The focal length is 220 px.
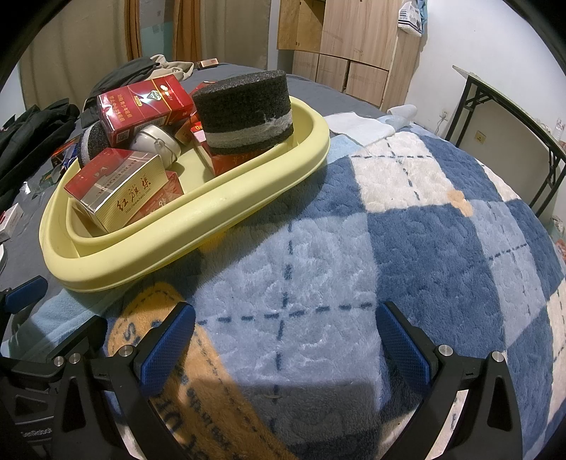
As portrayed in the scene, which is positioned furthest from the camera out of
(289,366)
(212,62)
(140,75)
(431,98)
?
(431,98)

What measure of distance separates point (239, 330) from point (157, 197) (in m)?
0.119

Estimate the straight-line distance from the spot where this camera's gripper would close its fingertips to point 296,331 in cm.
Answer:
2.1

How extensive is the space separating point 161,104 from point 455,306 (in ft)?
1.046

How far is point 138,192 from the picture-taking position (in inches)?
5.33

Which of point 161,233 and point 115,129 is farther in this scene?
point 115,129

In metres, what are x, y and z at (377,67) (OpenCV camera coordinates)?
(0.709, -1.280, 1.191)

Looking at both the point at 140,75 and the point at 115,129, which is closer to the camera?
the point at 115,129

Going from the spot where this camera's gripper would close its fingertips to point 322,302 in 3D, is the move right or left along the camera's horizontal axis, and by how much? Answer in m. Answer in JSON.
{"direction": "right", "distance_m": 0.023}

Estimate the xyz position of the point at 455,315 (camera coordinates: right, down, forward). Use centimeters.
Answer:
(12.2, 5.5, 11.6)

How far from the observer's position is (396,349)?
87 mm

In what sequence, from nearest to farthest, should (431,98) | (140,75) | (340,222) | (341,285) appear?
(341,285)
(340,222)
(140,75)
(431,98)

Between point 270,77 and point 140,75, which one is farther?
point 140,75

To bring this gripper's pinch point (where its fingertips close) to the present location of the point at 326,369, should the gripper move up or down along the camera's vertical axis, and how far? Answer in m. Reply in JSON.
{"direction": "down", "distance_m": 0.036}

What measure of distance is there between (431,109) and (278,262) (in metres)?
2.065

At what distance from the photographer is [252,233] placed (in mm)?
161

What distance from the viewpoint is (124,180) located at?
0.394 feet

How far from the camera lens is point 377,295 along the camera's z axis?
130 millimetres

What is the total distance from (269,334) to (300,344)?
1.9 centimetres

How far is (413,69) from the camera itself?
1212 millimetres

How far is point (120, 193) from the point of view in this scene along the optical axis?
0.119 meters

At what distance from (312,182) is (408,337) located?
14.8 centimetres

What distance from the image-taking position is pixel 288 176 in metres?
0.147

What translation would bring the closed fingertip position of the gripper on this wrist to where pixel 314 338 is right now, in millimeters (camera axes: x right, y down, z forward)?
(17, 21, -12)

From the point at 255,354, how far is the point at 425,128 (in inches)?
84.39

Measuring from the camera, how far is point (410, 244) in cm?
15.1

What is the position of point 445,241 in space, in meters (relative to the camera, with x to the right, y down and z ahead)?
(0.137, 0.003, 0.151)
